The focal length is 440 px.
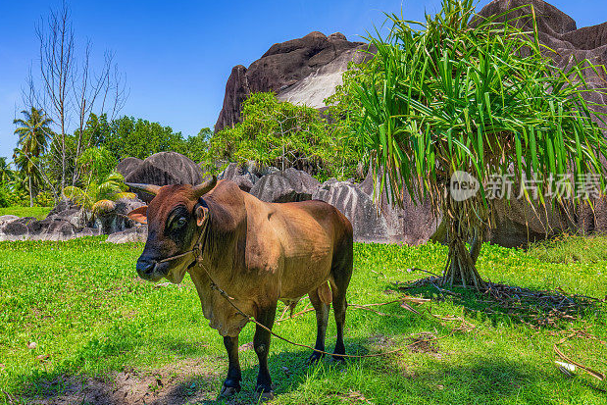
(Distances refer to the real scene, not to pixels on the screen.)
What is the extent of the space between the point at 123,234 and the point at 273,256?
11.7 meters

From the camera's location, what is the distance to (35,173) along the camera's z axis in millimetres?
44297

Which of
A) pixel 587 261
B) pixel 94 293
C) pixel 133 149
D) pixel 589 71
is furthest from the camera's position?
pixel 133 149

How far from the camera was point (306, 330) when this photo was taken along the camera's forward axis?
4938 millimetres

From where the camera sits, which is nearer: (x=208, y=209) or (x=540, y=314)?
(x=208, y=209)

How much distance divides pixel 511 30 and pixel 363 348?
4.22m

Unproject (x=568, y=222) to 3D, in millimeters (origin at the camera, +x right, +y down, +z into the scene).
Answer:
(6359, 458, 10993)

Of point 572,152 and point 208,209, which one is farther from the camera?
point 572,152

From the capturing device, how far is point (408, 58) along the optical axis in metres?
5.56

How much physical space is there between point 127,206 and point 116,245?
4718mm

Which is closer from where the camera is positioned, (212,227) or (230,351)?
(212,227)

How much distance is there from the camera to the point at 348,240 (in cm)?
430

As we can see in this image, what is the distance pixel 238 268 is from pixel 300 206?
1143 millimetres

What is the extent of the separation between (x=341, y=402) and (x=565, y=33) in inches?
968

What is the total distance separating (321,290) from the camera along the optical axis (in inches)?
163

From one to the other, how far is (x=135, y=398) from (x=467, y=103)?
4281 mm

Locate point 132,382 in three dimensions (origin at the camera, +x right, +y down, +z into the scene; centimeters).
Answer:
(-149, 157, 377)

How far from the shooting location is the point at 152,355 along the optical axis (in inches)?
171

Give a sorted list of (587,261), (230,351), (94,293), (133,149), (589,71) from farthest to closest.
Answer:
(133,149) > (589,71) > (587,261) > (94,293) > (230,351)

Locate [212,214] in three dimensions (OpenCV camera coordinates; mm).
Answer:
(-604, 77, 2857)

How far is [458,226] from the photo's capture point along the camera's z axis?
6.35m

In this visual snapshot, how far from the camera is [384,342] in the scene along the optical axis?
183 inches

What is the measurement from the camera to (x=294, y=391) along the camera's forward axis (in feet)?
11.5
